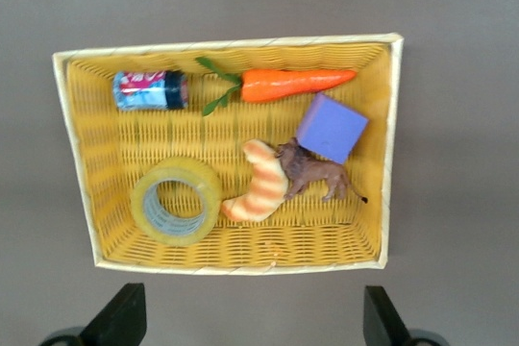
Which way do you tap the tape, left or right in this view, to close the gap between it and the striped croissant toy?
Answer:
right
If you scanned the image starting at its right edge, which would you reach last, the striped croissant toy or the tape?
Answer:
the tape
